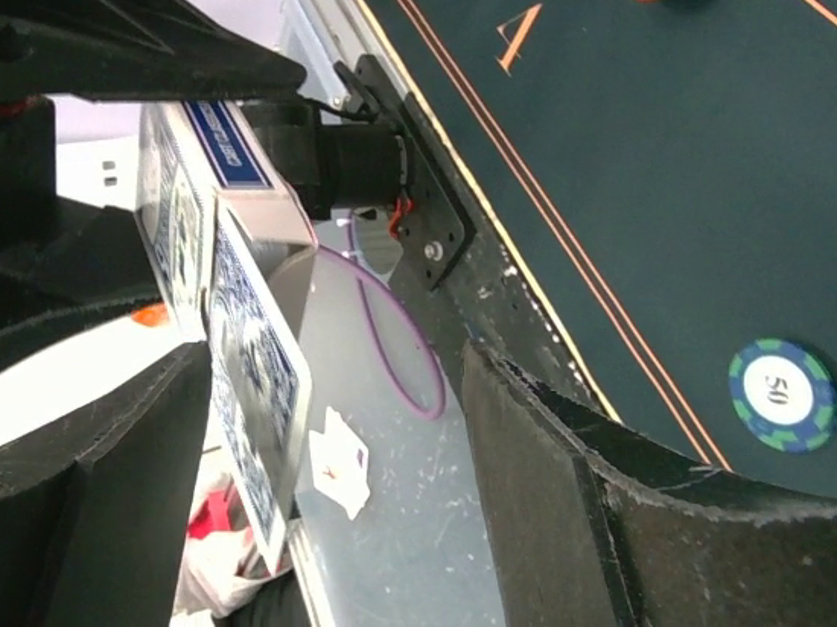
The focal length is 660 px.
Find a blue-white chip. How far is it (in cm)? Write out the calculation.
Position in the image: (779, 379)
Endpoints: (783, 341), (783, 451)
Size in the image = 451 − 341 = 110 px
Real size ≈ 4.5 cm
Depth = focal length × real size ÷ size in the image = 660 × 4.5 ÷ 110 = 27.0 cm
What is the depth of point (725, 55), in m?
0.271
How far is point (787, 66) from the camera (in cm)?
24.9
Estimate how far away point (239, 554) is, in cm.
99.3
